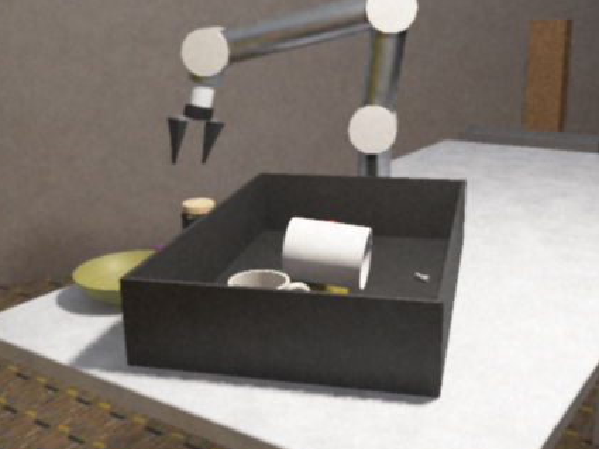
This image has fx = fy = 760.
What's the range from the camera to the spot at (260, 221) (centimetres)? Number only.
150
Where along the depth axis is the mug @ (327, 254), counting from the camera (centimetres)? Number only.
105
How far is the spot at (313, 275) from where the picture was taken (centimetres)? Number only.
107
